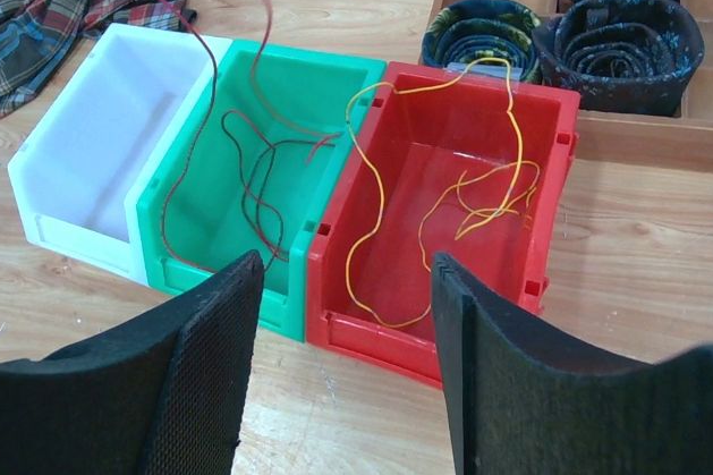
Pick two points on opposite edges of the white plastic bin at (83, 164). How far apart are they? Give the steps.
Actual size ≈ 18.4 cm
Opposite edges: (67, 255), (138, 27)
Size in pixels = √((138 − 67)² + (255 − 27)²) = 239 px
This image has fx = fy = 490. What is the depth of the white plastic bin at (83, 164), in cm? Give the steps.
Distance from the camera = focal length × actual size / size in pixels = 490 × 18.4 / 239 = 37.7 cm
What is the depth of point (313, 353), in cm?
32.1
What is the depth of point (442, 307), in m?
0.12
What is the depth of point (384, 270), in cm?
33.2
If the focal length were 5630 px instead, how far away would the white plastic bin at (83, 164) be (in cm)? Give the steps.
Distance from the camera = focal length × actual size / size in pixels = 5630 × 18.4 / 239 = 433.4 cm
